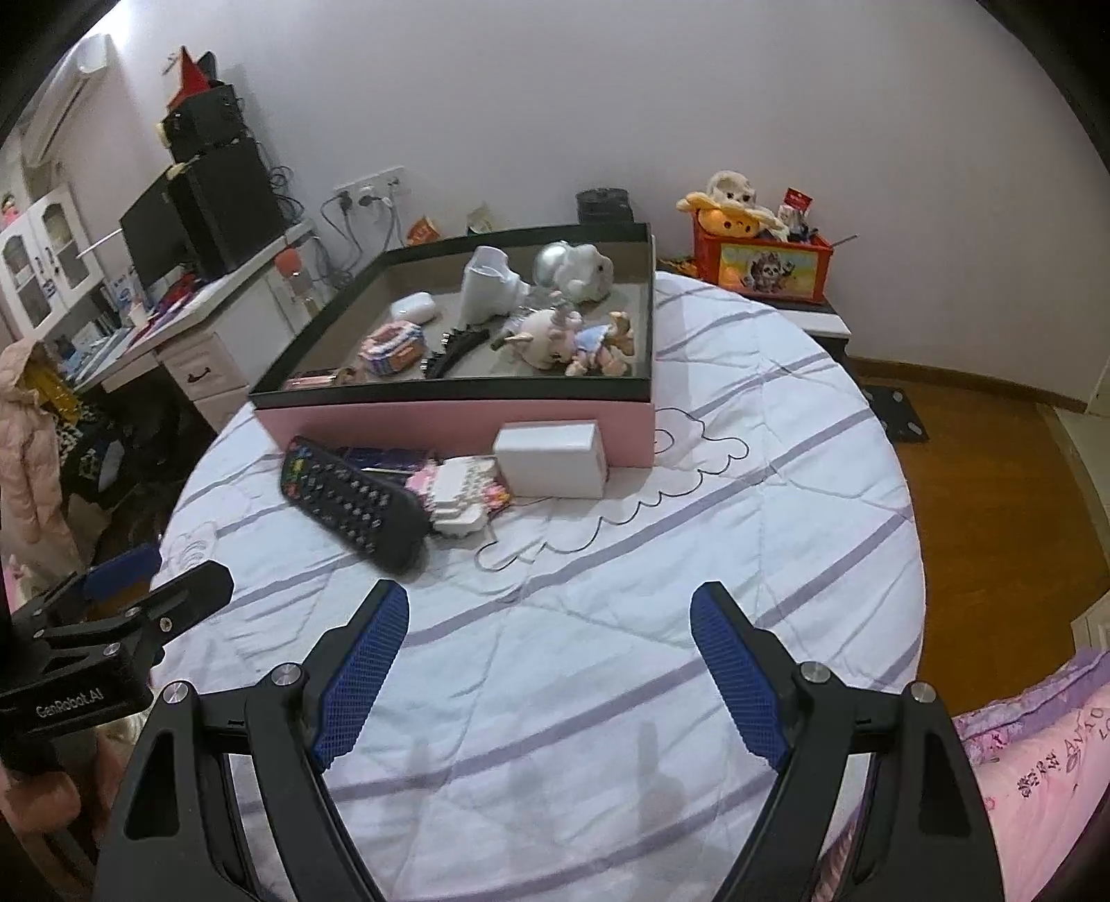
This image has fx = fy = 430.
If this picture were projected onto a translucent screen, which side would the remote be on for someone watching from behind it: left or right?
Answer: right
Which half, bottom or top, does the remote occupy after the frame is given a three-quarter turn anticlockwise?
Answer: top
